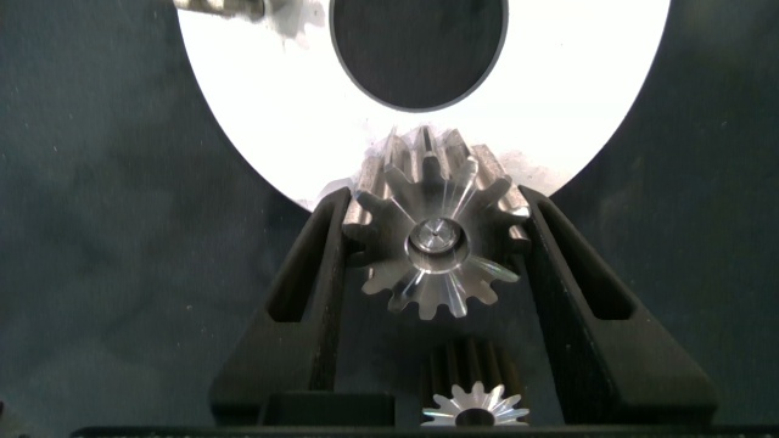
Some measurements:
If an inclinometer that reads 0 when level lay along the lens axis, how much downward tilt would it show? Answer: roughly 65°
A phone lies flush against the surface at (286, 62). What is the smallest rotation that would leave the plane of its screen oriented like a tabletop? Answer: roughly 1°
